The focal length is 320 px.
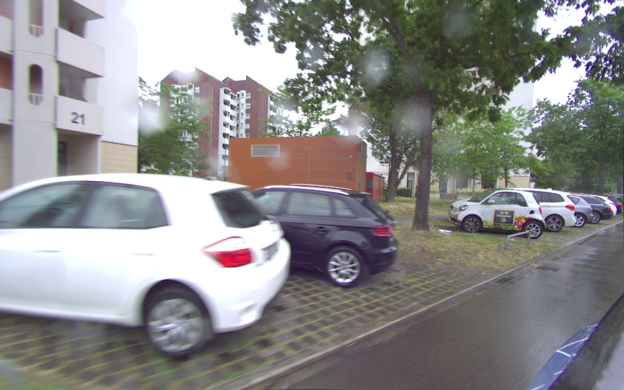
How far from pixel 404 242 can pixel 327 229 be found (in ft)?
11.2

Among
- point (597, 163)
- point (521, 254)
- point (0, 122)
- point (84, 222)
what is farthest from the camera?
point (597, 163)

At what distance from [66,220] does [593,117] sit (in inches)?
1239

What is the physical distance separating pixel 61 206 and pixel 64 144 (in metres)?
15.9

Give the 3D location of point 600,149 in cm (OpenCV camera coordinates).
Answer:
(2257, -308, 2490)

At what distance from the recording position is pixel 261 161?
1796 cm

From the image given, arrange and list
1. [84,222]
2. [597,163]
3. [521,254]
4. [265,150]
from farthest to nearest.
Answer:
[597,163]
[265,150]
[521,254]
[84,222]

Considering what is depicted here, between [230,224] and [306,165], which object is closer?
[230,224]

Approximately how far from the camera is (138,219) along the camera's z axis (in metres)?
3.01

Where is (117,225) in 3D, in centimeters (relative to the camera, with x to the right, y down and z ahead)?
(-172, 30, 292)

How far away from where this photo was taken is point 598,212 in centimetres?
1656

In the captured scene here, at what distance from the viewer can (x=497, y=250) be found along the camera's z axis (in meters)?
7.47

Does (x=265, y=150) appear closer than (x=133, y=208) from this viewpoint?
No

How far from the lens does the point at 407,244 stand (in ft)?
24.5

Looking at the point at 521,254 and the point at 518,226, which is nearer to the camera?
the point at 521,254

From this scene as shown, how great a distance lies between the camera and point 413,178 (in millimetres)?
41428

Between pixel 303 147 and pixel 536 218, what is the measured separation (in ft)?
34.7

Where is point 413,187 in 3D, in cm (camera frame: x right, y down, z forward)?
(1363, -49, 4148)

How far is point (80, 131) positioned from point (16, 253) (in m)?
13.7

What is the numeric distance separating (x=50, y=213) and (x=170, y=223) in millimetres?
1171

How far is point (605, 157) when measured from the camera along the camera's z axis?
24730 millimetres

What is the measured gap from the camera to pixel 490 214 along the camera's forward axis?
1085cm

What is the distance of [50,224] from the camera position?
9.85ft
